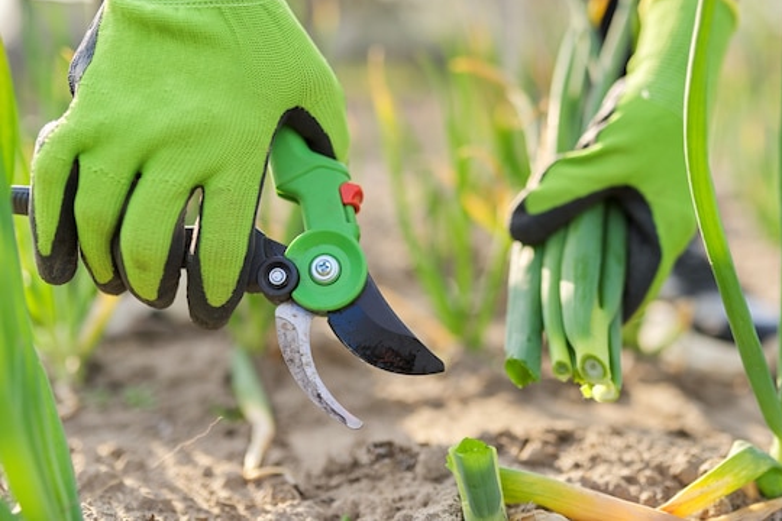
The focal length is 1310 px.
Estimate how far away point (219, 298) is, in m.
0.580
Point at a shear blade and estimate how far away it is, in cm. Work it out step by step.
Location: (306, 362)
Edge pixels: (278, 306), (349, 427)
Size in the image = sqrt((349 - 278)^2 + (427 - 306)^2) = 140 px
True size: about 6.2 cm
Distance = focal length * true size / size in the image = 1310 * 6.2 / 140 = 58.0 cm
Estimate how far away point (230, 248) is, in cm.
57.5
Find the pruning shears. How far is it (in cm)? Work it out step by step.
Location: (323, 275)
Edge pixels: (274, 136), (387, 371)
Size in the image = sqrt((387 - 274)^2 + (371 - 136)^2) = 261 px
True size: about 11.6 cm
Distance = focal length * true size / size in the image = 1310 * 11.6 / 261 = 58.2 cm
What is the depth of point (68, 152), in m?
0.556
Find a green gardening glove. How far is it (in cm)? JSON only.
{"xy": [635, 148], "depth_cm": 68.9}
